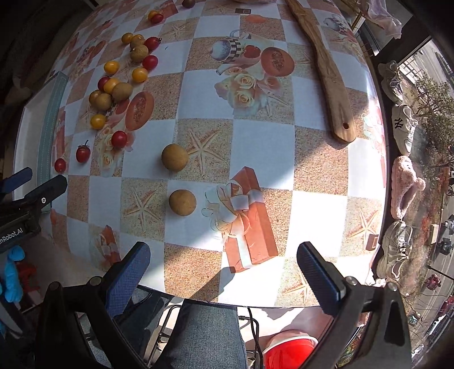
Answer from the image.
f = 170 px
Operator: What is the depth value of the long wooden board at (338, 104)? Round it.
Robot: 14 centimeters
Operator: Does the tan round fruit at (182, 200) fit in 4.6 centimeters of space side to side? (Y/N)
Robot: Y
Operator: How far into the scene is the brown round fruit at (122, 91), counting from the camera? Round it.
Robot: 16 centimeters
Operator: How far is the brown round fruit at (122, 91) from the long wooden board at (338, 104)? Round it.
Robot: 25 centimeters
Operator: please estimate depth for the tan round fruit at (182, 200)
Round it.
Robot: 15 centimeters
